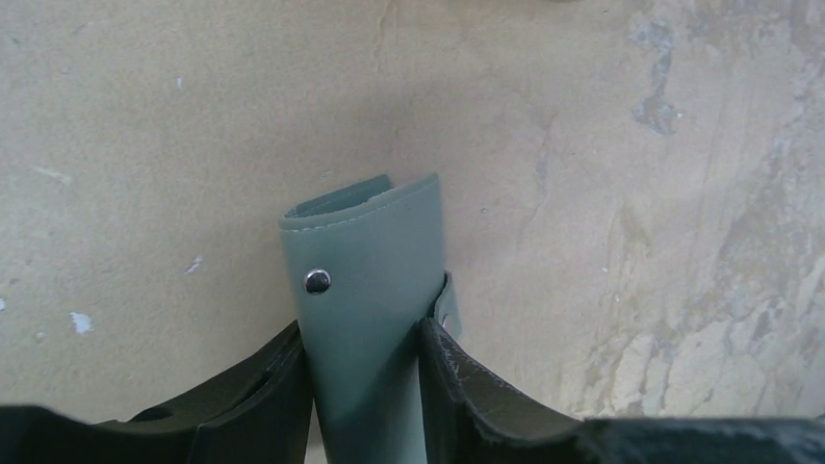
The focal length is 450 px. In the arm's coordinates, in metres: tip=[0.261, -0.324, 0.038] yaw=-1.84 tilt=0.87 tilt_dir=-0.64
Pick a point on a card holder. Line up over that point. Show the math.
Card holder: at (369, 272)
Where the gripper would land: (367, 329)
Offset right in the picture: about -0.002 m
Offset up in the picture: about 0.020 m
Picture right, in the arm's axes = (cos(yaw), sin(yaw)) = (cos(-1.84), sin(-1.84)) = (-0.266, -0.964)
Picture up, in the arm's axes = (-sin(yaw), cos(yaw)) = (0.964, -0.266)
Move = offset right * picture right + offset up * picture up = -0.002 * (-0.266, -0.964) + 0.020 * (0.964, -0.266) = (0.020, -0.003) m
Target = tip + move = (0.261, -0.324) + (0.020, -0.003) = (0.281, -0.327) m
Distance to move = sqrt(0.020^2 + (-0.003)^2) = 0.02022 m
Lined up before the move (within 0.02 m)? 0.02022 >= 0.02, so no
